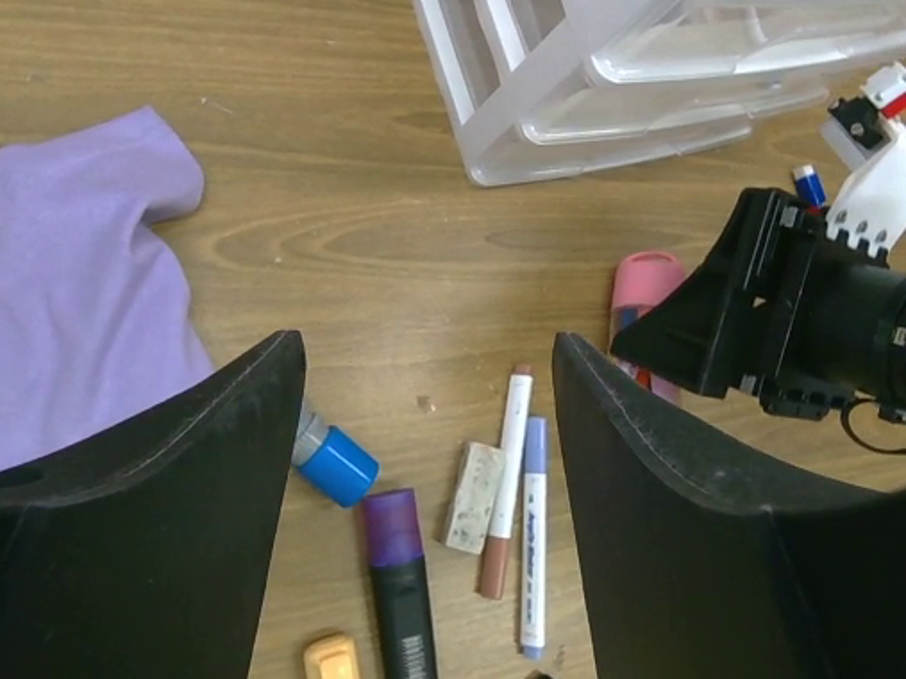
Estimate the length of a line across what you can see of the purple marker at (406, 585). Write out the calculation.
Actual size ≈ 2.5 cm
Endpoints: (374, 590), (425, 583)
Size in pixels = √((425 − 374)² + (590 − 583)²) = 51 px
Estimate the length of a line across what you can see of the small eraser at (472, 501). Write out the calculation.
Actual size ≈ 5.3 cm
Endpoints: (461, 549), (487, 445)
Size in pixels = √((487 − 461)² + (549 − 445)²) = 107 px
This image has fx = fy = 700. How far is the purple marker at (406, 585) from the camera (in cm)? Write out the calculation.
Distance from the camera = focal length × actual size / size in pixels = 700 × 2.5 / 51 = 34.3 cm
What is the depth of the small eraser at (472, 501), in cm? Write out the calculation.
Distance from the camera = focal length × actual size / size in pixels = 700 × 5.3 / 107 = 34.7 cm
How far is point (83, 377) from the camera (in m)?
0.280
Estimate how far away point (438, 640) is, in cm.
35.0
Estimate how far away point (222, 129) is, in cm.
37.1
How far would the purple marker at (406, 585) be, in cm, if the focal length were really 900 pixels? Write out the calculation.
Distance from the camera = focal length × actual size / size in pixels = 900 × 2.5 / 51 = 44.1 cm
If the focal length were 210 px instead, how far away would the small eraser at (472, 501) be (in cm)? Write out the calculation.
Distance from the camera = focal length × actual size / size in pixels = 210 × 5.3 / 107 = 10.4 cm
